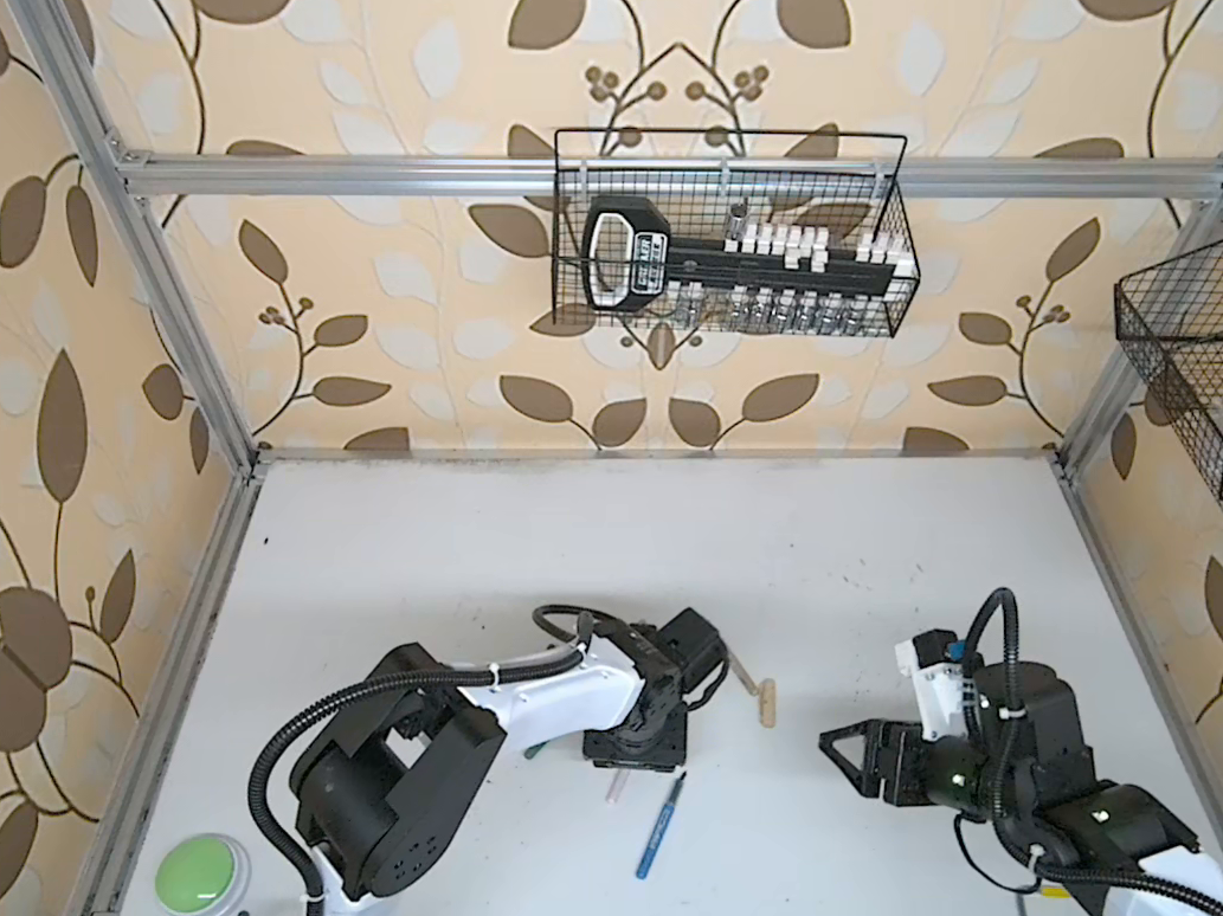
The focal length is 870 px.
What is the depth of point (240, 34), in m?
0.851
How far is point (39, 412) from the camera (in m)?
0.840
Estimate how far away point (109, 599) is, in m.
0.952
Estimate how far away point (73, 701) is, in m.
0.893
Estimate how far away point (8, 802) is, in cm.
80.2
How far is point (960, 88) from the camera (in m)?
0.875
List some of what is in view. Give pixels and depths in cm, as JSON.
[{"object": "black socket tool set", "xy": [754, 277], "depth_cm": 85.8}]
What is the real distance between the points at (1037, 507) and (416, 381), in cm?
84.9
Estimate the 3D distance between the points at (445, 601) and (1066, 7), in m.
0.892
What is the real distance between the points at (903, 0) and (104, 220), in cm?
85.5
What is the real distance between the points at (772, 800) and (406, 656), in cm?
51.4
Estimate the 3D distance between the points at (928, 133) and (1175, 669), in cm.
69.7
